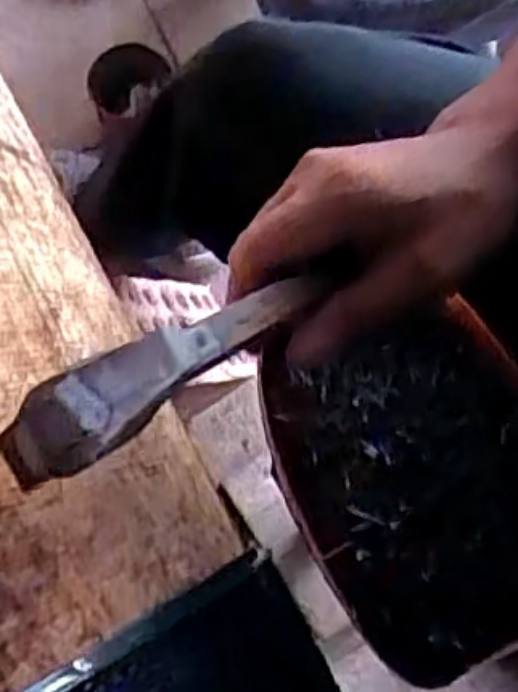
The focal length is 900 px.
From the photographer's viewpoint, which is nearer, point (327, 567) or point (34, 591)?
point (34, 591)

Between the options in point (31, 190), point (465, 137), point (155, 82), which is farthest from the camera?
point (155, 82)

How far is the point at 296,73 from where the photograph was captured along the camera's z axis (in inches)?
22.37

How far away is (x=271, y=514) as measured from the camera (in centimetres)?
89.5

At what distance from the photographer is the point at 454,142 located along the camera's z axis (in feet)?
1.25

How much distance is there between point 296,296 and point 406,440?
0.561ft

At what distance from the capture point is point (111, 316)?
0.46 m

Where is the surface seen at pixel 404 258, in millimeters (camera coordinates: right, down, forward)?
(58, -35, 358)

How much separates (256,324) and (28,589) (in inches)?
4.69

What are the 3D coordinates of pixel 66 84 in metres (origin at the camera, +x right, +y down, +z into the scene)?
(-0.244, -0.332, 1.112)

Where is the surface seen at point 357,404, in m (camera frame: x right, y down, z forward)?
(0.053, 0.031, 0.492)

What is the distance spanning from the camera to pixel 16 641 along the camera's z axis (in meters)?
0.30

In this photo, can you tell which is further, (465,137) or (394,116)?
(394,116)

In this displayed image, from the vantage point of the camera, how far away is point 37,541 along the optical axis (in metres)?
0.32

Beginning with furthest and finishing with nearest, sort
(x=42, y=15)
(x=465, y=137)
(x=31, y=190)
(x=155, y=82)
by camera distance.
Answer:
(x=42, y=15), (x=155, y=82), (x=31, y=190), (x=465, y=137)

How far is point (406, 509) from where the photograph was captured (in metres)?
0.49

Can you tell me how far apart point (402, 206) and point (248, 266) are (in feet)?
0.22

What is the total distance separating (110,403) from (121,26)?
0.91 m

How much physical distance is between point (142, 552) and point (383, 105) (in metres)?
0.36

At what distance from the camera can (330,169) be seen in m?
0.36

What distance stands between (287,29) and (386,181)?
0.721 ft

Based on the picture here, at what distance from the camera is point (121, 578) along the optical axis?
0.35 metres

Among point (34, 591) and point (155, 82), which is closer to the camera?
point (34, 591)
